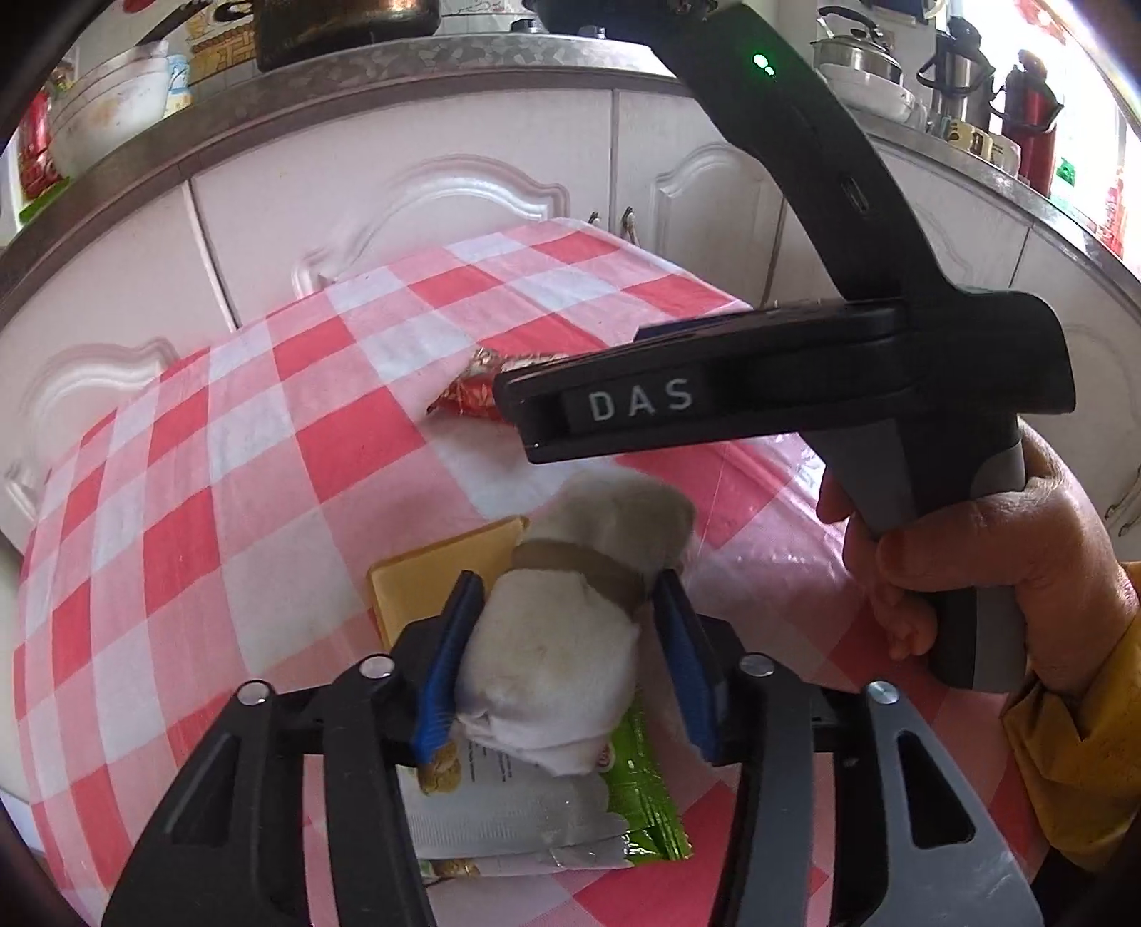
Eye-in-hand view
Work out how far the yellow packet located at x=427, y=578 is from the crumpled white tissue wad located at x=563, y=628. Tell me briefly.
Around 56 mm.

teleop here, will the crumpled white tissue wad located at x=563, y=628 fit between the pads at 56 mm open? Return a boolean.
true

distance camera the green-and-white snack wrapper located at x=528, y=813
Tell me briefly.
About 94 mm.

Please report the distance between the lens and the crumpled white tissue wad located at x=563, y=628. Tell me briefly.
Depth: 95 mm.

